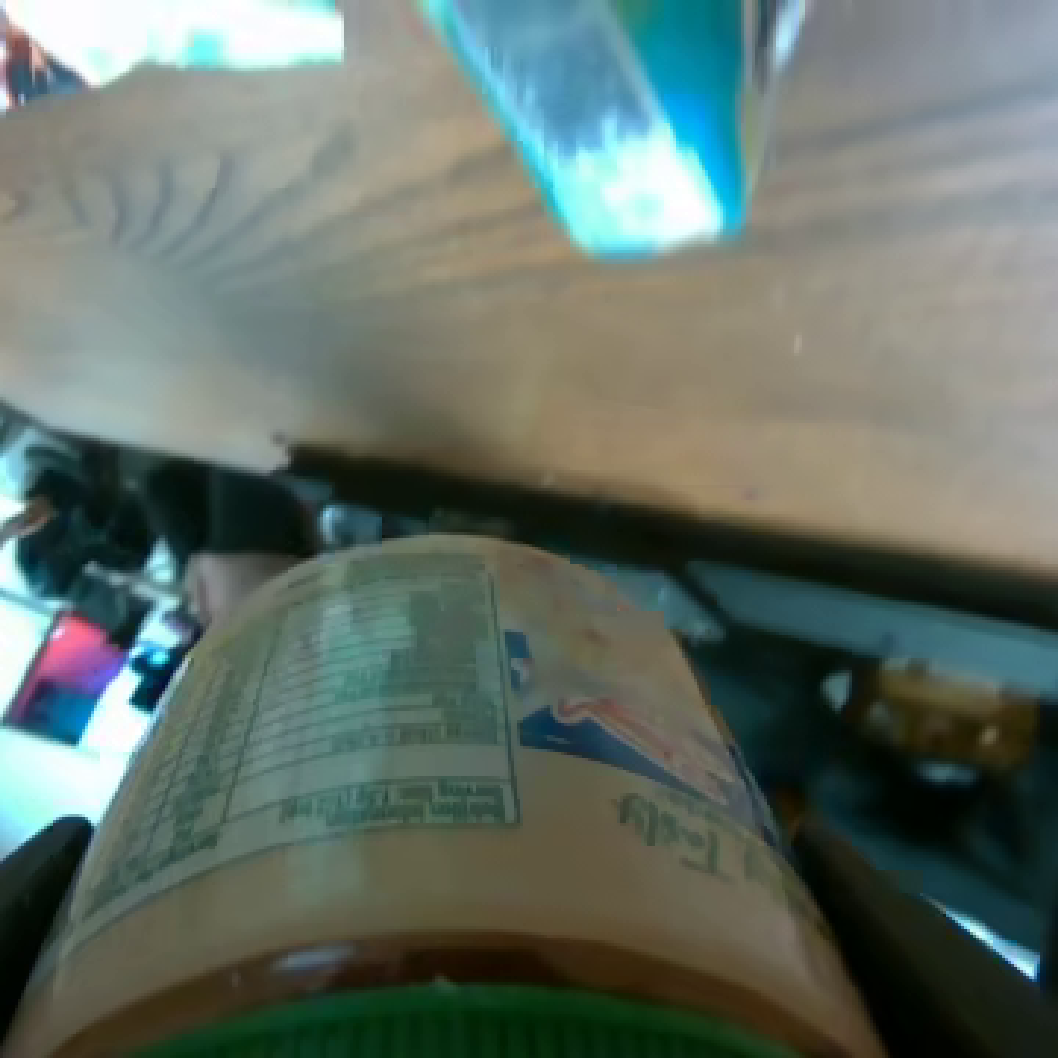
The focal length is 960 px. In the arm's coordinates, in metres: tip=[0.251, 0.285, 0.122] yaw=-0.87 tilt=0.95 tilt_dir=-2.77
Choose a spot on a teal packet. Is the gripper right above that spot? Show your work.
Teal packet: pixel (630, 83)
Where the gripper would land: (737, 227)
Gap right in the image ~ -0.016 m
Gap up in the image ~ 0.016 m
Image right, in the arm's axes = (cos(yaw), sin(yaw)) = (cos(-0.87), sin(-0.87)) = (0.645, -0.764)
Image up, in the arm's axes = (-sin(yaw), cos(yaw)) = (0.764, 0.645)
Move = gap right * image right + gap up * image up = -0.016 * (0.645, -0.764) + 0.016 * (0.764, 0.645) = (0.002, 0.023) m
Target = tip + move = (0.251, 0.285) + (0.002, 0.023) = (0.253, 0.308) m
Distance to move = sqrt(0.002**2 + 0.023**2) = 0.023 m
Lined up (within 0.02 m)? 0.023 >= 0.02, so no
